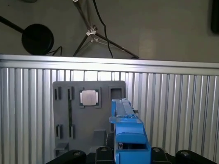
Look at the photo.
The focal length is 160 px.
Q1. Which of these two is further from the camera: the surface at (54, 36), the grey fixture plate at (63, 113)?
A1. The surface at (54, 36)

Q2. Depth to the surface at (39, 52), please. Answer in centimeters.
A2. 125.4 centimeters

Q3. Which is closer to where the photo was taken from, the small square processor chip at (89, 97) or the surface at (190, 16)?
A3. The small square processor chip at (89, 97)

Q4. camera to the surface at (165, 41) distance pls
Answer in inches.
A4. 50.0 inches

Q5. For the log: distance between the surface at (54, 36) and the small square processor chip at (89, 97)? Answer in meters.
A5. 0.990 meters

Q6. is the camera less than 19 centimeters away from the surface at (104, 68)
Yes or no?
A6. No

